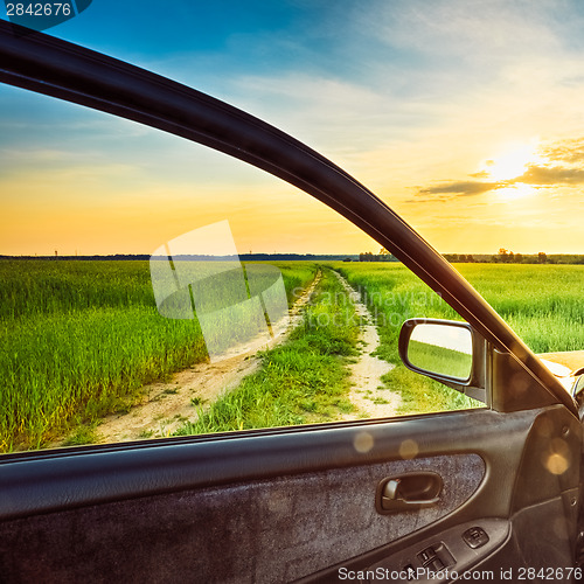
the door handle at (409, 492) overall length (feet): 0.4
